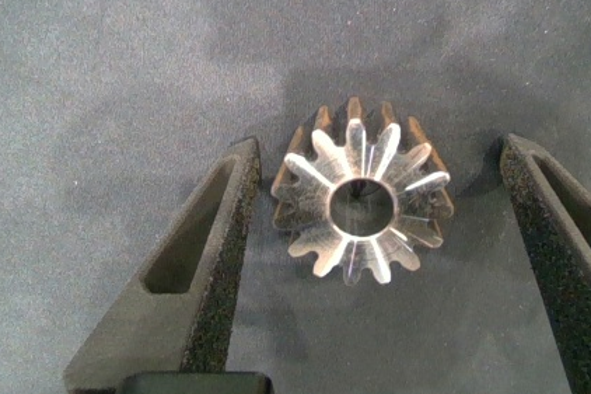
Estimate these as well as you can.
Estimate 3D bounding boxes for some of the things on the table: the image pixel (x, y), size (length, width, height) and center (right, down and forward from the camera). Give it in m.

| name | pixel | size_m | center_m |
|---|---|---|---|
| silver metal gear | [356, 204] | [0.040, 0.039, 0.025] | [0.017, -0.003, 0.114] |

